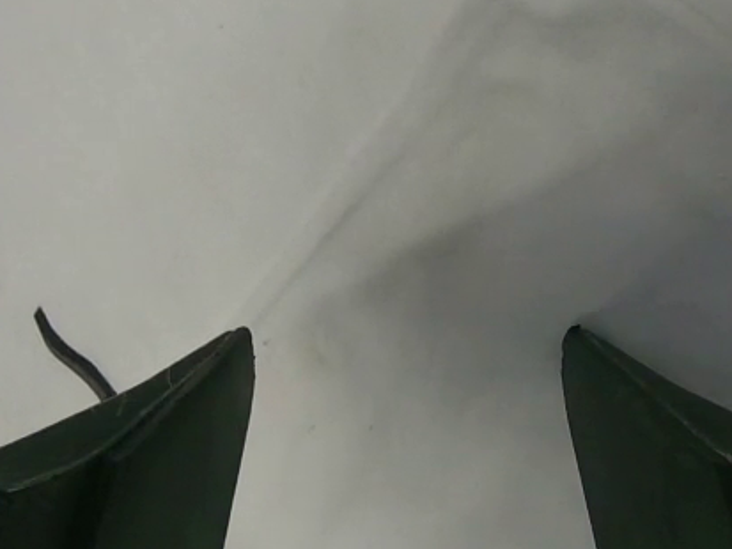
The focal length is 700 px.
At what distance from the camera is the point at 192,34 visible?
6.96 inches

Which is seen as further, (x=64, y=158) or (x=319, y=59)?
(x=64, y=158)

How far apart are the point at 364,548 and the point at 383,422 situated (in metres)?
0.042

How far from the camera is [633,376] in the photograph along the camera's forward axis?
0.365ft

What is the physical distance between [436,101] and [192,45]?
6.8 centimetres

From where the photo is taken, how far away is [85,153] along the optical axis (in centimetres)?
20.7

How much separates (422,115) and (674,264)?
6.1cm

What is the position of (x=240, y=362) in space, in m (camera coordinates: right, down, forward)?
(-0.024, 0.017, 0.139)

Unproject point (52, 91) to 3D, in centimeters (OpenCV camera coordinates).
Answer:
(-9.1, -5.3, 20.7)

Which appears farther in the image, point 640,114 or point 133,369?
point 133,369

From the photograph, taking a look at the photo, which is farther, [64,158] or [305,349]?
[64,158]

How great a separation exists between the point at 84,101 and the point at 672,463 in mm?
181

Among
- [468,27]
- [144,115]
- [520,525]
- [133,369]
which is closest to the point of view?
[468,27]

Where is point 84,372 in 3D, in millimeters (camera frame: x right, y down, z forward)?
(-93, 32, 237)

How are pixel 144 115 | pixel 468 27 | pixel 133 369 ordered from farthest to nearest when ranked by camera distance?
pixel 133 369 > pixel 144 115 > pixel 468 27

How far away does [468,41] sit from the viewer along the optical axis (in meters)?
0.142

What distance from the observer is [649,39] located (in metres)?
0.125

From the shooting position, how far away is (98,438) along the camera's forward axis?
0.090m

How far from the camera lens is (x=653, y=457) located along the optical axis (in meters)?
0.095

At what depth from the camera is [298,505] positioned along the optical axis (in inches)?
8.06

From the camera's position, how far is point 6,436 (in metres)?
0.271

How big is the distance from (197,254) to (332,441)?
6.4 cm

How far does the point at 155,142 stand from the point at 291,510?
112 millimetres
